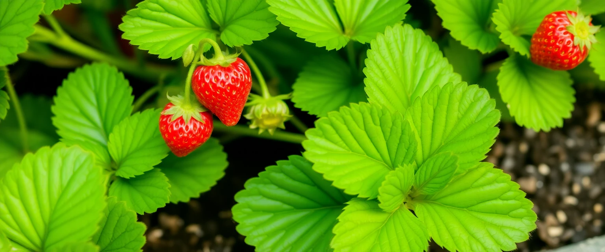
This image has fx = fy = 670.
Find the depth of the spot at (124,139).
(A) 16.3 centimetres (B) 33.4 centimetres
(B)
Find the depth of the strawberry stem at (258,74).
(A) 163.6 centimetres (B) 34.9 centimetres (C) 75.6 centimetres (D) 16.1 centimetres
(B)
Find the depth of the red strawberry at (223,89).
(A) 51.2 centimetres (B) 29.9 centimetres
(B)
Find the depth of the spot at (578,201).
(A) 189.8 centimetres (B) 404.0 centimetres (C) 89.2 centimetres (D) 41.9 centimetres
(D)
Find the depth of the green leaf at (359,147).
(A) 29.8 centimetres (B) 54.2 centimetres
(A)
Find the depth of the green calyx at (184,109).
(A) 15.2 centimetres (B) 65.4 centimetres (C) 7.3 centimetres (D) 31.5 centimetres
(D)
